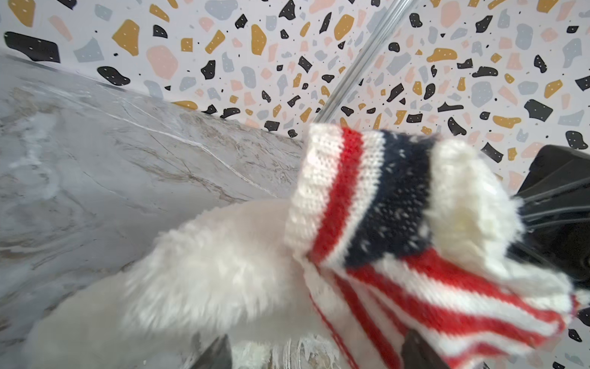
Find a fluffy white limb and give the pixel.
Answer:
[214,275]

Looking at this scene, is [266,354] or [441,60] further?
[441,60]

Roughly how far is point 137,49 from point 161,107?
98 millimetres

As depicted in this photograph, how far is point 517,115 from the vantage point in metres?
0.59

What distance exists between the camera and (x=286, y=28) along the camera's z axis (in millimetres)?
635

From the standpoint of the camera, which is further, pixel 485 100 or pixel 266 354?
pixel 485 100

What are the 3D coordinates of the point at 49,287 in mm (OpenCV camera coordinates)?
(-216, 86, 237)

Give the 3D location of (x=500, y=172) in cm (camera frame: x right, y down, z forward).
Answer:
(52.2, -2.7, 60.4)

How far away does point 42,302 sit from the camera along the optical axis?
227 mm

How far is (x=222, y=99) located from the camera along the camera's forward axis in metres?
0.67

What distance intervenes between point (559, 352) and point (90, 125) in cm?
101.5

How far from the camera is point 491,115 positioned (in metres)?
0.63

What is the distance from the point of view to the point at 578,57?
0.54 meters

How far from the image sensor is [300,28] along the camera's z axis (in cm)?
65.3

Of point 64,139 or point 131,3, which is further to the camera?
point 131,3

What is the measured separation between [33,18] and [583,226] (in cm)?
66.6

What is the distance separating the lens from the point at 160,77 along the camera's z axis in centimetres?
56.5

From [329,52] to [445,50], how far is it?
0.32m
